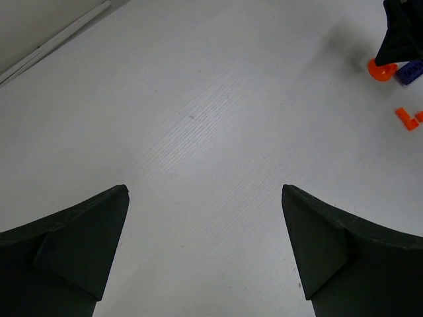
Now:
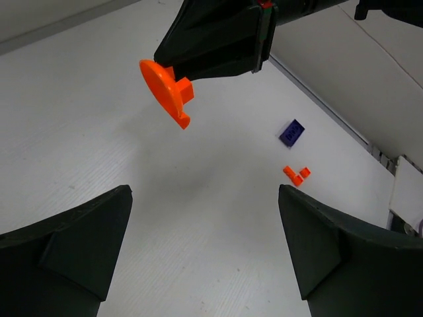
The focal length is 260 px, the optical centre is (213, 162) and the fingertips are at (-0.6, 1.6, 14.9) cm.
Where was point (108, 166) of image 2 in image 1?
[221, 100]
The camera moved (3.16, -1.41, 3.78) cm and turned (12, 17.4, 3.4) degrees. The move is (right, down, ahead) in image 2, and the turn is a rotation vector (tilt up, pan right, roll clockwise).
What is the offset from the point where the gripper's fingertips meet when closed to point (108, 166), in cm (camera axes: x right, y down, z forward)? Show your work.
Same point in image 1: (221, 100)
Lens distortion: small
With the camera's turn undone = (221, 100) rotated by (-12, -17.4, -3.4) degrees = (139, 157)
Disparity in x = 139 − 108 = 31 px
Pixels from centre = 139 − 213 = -74 px
Depth = (focal length × move right − pixels from centre × move ahead) ÷ disparity = (260 × 3.16 − (-74) × 3.78) ÷ 31 = (821.6 − (-279.72)) ÷ 31 = 1101.32 ÷ 31 = 35.5 cm
Right of the camera ≈ -14.5 cm
Down from the camera ≈ 0.6 cm
Offset = (right, down, depth) − fingertips = (-14.5, 0.6, 35.5) − (-0.6, 1.6, 14.9) = (-13.9, -1.0, 20.6) cm
Between the fingers? no
